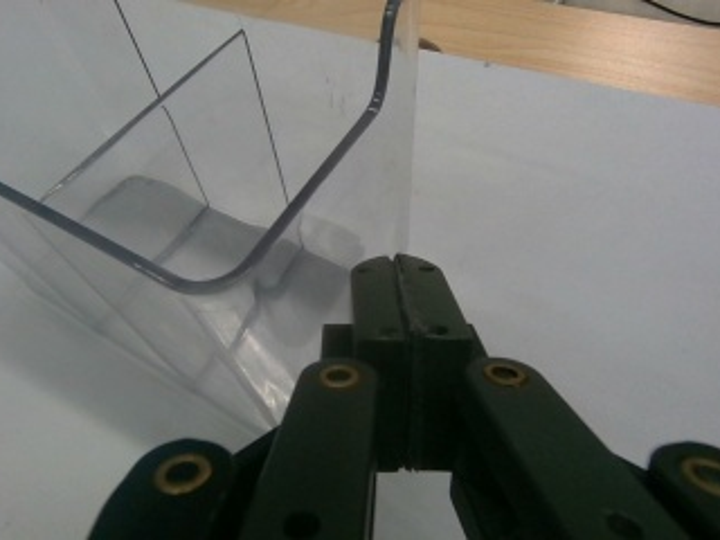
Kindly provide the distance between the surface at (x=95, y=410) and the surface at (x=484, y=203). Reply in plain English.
approx 14.6 cm

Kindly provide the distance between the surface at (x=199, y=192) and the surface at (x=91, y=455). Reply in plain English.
approx 10.2 cm

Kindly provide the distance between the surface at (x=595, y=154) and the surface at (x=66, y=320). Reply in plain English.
approx 20.2 cm

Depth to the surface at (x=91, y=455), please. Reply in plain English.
The surface at (x=91, y=455) sits about 13.7 cm away.

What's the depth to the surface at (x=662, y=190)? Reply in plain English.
Close to 17.9 cm.

